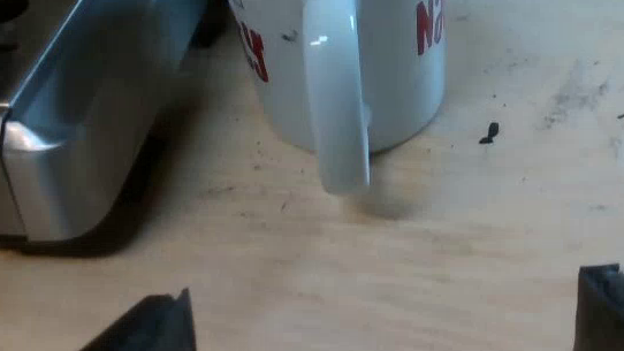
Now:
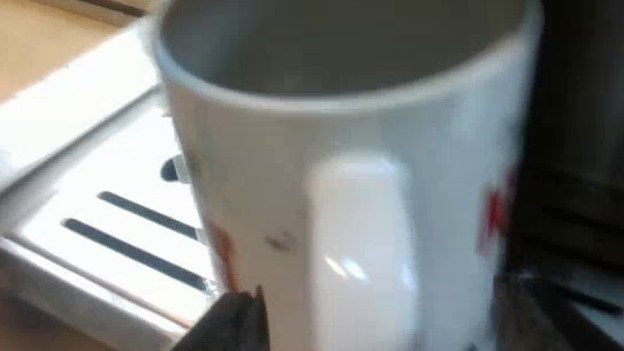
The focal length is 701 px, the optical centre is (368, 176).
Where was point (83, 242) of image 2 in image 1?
out of view
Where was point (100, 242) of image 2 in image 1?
out of view
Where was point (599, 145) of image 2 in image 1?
out of view
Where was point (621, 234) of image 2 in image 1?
out of view
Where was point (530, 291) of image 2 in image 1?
on the gripper
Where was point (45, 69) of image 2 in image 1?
out of view
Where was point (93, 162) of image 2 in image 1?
out of view
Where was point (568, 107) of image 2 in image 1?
out of view
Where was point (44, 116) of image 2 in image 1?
out of view
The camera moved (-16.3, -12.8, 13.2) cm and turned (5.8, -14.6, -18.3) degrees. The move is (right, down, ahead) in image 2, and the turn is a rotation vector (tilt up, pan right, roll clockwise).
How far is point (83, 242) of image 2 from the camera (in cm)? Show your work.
Match in image 1: out of view, so can't triangulate
Depth by eye ≈ 23.4 cm
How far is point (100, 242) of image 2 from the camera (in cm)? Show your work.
Match in image 1: out of view, so can't triangulate
Depth by eye ≈ 23.4 cm
